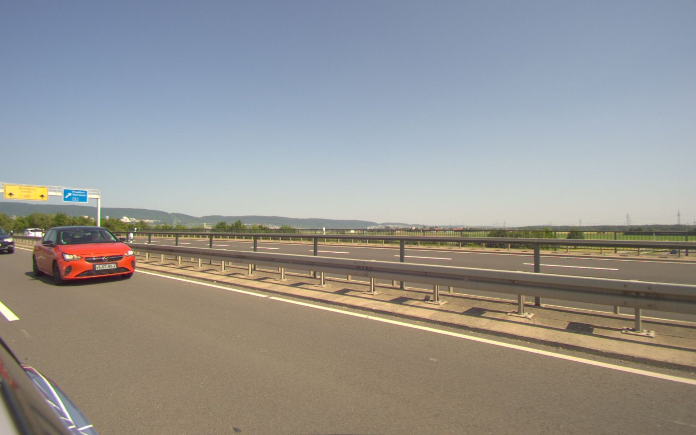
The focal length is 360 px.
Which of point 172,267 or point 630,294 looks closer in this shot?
point 630,294

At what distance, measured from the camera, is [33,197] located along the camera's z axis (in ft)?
184

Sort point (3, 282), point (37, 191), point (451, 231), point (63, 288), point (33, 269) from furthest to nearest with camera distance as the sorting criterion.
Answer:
point (37, 191) > point (451, 231) > point (33, 269) > point (3, 282) > point (63, 288)

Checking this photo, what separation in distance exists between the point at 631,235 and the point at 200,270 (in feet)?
59.9

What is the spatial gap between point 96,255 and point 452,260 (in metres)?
13.5

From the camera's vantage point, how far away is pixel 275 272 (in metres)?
12.9

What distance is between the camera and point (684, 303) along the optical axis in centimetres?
385

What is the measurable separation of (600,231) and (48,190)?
2909 inches

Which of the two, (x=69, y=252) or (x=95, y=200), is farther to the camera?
(x=95, y=200)

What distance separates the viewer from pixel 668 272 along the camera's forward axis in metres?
11.5

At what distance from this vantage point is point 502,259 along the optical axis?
16.0m

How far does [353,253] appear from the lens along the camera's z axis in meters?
20.3

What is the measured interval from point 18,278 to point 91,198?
203 feet

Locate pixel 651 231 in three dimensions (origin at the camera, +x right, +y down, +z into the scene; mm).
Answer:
(13672, 650, 16014)

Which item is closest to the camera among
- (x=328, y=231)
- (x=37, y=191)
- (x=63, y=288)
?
(x=63, y=288)

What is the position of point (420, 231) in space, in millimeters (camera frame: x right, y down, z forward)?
(5016, 970, 23274)

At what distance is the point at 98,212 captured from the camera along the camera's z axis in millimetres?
63149

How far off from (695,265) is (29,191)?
74697 millimetres

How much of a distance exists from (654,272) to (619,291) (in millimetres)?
9986

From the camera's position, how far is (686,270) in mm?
11739

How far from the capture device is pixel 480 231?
20.9m

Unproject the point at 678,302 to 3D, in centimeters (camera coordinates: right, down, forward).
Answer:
(358, 90, 386)

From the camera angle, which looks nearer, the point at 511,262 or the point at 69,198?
the point at 511,262
